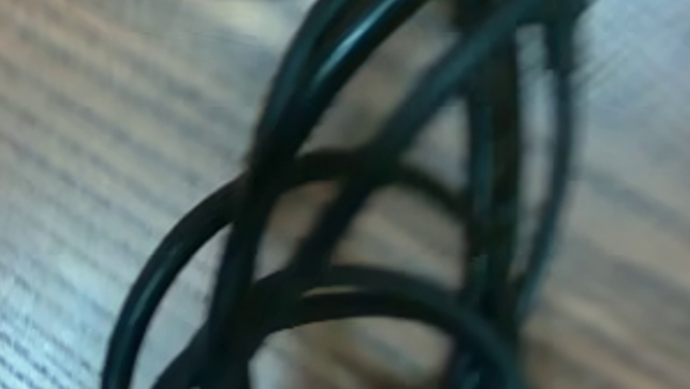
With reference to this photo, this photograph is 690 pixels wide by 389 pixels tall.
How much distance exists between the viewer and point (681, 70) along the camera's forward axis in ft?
0.51

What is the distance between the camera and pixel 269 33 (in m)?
0.16

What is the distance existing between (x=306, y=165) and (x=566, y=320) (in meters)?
0.06

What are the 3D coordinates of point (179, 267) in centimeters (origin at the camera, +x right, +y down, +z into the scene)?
(-3.7, 1.6, 16.4)

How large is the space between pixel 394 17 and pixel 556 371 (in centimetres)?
8.2

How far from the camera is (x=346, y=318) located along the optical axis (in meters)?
0.16

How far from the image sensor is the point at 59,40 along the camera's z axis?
160 millimetres

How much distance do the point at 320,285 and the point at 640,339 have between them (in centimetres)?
6.7

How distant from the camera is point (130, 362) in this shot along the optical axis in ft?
0.54

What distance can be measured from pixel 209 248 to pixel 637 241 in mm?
89

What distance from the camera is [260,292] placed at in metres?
0.15

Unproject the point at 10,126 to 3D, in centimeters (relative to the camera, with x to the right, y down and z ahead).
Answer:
(-7.6, -1.6, 16.4)

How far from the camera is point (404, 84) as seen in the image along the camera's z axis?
0.16 meters

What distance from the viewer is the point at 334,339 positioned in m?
0.17

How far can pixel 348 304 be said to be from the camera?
0.525ft

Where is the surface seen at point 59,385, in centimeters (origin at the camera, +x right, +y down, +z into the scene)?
(-6.9, 4.6, 17.2)

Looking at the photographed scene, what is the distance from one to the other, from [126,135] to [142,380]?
5.7cm

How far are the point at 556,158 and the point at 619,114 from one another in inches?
0.57
